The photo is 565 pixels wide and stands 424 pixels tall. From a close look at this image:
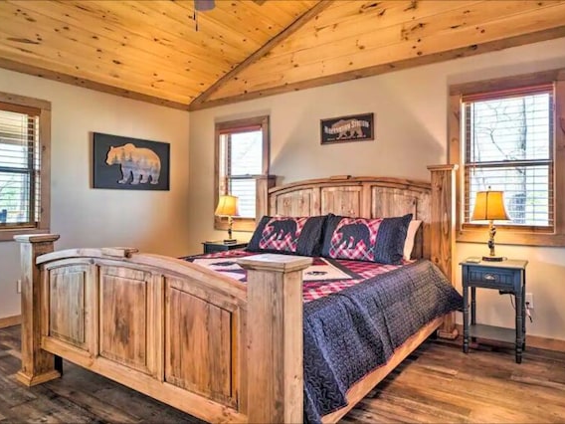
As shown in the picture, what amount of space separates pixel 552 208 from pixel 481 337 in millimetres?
1138

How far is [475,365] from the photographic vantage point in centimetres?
301

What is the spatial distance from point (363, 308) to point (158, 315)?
1.09 m

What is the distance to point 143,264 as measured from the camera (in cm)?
228

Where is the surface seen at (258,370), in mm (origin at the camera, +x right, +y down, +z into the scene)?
(-100, 647, 1746)

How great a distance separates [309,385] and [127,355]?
1123 millimetres

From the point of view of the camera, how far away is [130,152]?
492 centimetres

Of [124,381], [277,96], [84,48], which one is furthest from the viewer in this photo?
[277,96]

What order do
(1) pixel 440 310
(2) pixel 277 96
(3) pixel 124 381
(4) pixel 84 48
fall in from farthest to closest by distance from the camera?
(2) pixel 277 96 → (4) pixel 84 48 → (1) pixel 440 310 → (3) pixel 124 381

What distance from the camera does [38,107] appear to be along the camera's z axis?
408cm

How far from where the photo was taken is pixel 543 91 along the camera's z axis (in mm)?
3360

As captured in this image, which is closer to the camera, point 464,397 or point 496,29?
point 464,397

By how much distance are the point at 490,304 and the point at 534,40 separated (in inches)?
84.0

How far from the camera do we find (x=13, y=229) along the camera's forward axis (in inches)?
156

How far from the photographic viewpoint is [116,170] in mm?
4779

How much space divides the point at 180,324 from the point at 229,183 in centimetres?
335

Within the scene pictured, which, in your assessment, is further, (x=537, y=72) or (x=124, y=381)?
(x=537, y=72)

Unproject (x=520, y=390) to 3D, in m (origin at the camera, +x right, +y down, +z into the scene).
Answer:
(1.44, 1.08, 2.62)

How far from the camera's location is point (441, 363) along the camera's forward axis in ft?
10.0

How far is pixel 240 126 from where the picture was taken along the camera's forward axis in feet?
16.9

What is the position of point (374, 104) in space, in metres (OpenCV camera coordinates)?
(0.89, -1.05, 4.18)

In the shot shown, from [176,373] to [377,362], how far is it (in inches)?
41.3

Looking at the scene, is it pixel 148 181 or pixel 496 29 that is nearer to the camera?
pixel 496 29
